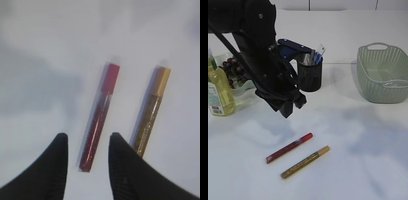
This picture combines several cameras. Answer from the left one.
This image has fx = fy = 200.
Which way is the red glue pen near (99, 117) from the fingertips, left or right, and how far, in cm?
Right: 1.3 cm.
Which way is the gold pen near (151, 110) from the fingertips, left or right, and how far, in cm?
Right: 6.9 cm.
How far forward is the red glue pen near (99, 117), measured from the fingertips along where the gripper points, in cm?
10.0 cm.
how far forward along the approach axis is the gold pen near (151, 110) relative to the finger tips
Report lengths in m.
0.101 m.
